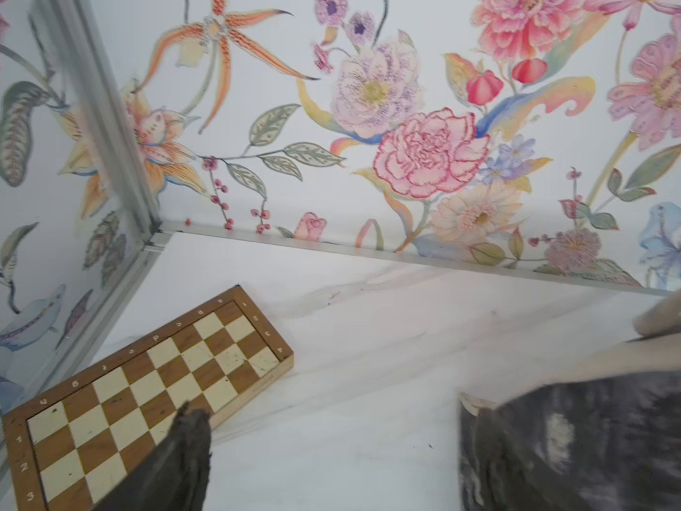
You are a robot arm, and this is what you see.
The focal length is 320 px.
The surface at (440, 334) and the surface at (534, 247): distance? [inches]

10.0 in

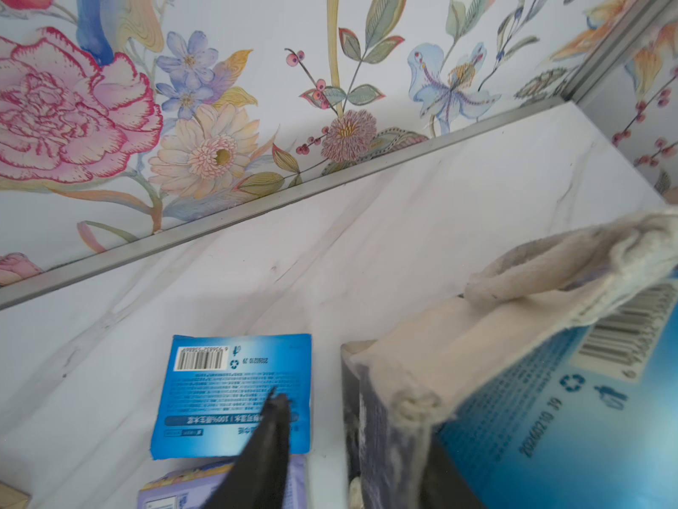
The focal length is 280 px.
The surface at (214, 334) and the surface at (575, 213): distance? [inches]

20.8 in

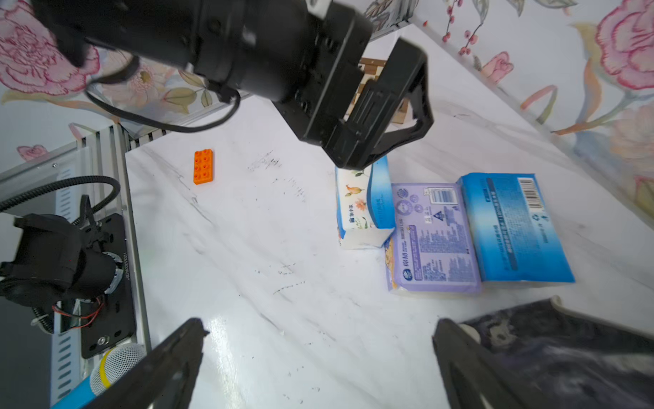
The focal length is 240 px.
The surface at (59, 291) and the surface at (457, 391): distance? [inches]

16.4 in

